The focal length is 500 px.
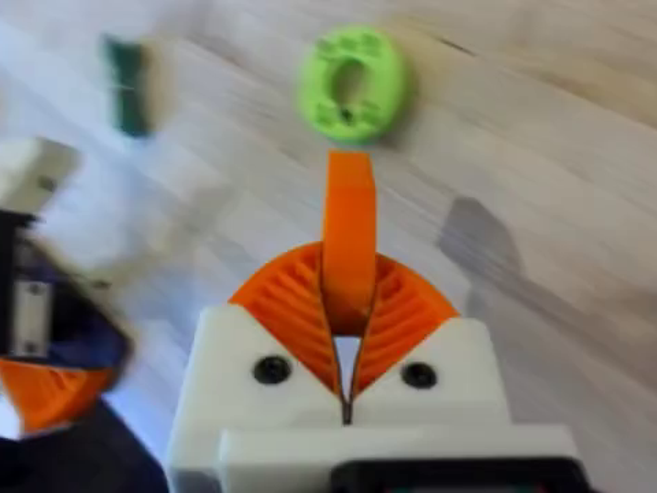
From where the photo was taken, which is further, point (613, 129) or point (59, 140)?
point (59, 140)

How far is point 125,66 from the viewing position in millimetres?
500

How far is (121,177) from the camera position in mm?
523

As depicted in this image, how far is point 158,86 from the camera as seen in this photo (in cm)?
50.1

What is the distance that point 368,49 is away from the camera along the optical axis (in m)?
0.38

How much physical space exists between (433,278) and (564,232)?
0.09 metres

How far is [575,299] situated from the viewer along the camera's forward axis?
318 millimetres

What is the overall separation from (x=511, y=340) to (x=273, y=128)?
0.851 feet

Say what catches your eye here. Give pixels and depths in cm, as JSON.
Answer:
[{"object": "dark-green vegetable", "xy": [127, 84], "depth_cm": 50.0}, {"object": "bright green holed disc", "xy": [356, 82], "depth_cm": 39.8}]

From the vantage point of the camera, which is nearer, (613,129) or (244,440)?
(244,440)

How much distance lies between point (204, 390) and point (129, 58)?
46.3cm

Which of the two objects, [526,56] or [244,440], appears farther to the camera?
[526,56]

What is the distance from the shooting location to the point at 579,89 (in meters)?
0.33

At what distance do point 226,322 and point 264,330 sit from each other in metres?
0.01

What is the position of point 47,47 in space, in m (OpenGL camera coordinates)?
(-0.327, 0.232, -0.584)

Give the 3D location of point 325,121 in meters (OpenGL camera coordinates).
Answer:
(-0.003, 0.098, -0.392)

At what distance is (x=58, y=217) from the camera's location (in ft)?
1.87

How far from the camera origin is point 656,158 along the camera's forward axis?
304 millimetres
